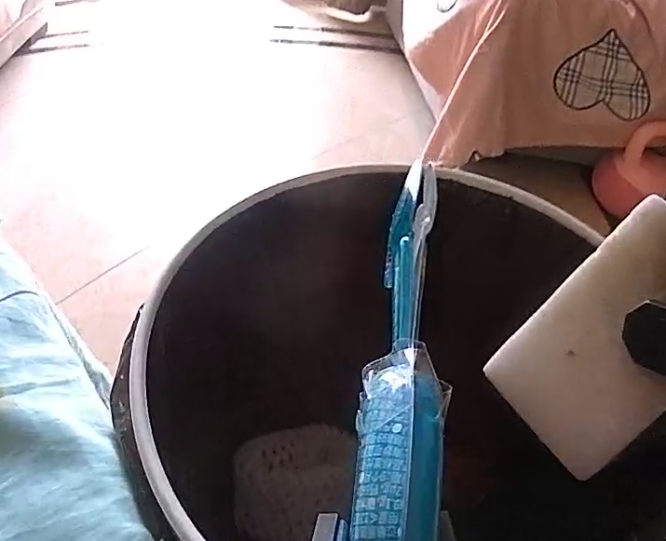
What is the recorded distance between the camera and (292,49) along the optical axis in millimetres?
1621

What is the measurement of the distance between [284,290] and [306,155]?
0.992 metres

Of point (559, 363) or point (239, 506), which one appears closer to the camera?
point (559, 363)

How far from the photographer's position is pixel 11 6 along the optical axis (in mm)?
1255

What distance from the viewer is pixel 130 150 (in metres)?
1.170

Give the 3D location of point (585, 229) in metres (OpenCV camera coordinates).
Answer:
(0.109, -0.021, 0.235)

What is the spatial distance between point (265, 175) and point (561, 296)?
1.016 metres

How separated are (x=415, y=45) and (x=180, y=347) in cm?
109.8

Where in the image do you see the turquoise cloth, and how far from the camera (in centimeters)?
(2, 493), 14.9 centimeters

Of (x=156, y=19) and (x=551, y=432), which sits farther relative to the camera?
(x=156, y=19)

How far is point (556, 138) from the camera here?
1088 mm

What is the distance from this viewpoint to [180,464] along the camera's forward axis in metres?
0.170

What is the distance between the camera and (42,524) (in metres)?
0.142

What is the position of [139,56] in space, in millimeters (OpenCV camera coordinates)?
(-558, -637, 1524)

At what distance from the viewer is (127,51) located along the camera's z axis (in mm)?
1540

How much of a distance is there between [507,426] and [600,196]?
1.073 metres

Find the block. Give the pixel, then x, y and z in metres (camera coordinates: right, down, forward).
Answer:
(607,362), at (0.079, 0.025, 0.152)

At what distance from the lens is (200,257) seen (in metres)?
0.206

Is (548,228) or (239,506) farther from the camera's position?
(239,506)

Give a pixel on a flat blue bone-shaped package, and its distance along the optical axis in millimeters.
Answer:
(398,455), 90 millimeters

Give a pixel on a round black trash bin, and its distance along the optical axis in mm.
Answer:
(263, 325), 247 mm
